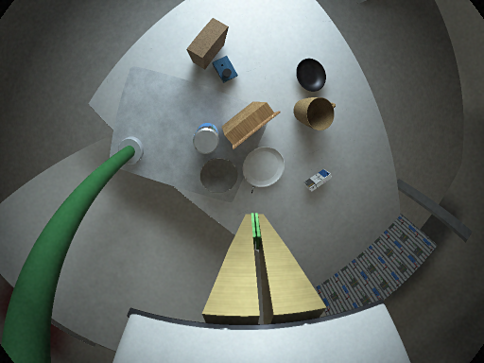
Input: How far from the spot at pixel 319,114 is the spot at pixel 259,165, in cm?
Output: 27.0 centimetres
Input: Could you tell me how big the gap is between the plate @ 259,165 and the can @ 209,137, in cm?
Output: 11.2 centimetres
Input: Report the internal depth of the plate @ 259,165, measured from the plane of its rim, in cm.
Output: 1.0 centimetres
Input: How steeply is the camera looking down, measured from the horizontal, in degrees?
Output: 63°
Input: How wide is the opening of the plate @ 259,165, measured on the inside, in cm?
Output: 14.3 centimetres
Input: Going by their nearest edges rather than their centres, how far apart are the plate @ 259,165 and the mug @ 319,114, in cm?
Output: 12.1 centimetres
